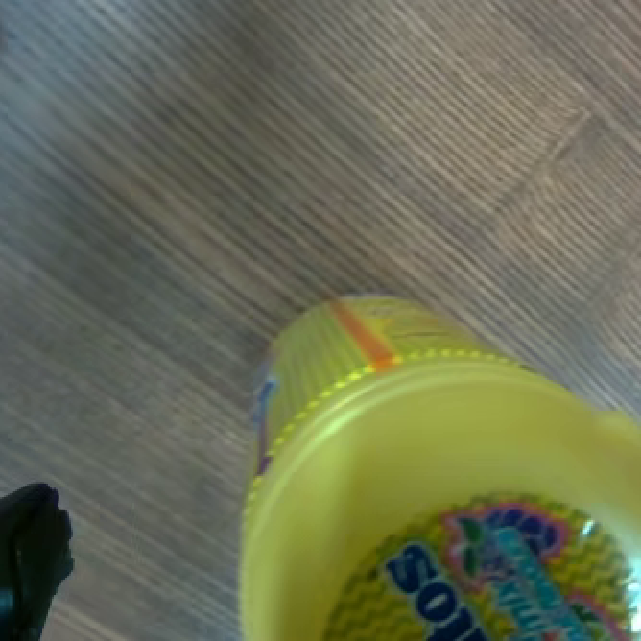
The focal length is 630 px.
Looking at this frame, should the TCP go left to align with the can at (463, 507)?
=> No.
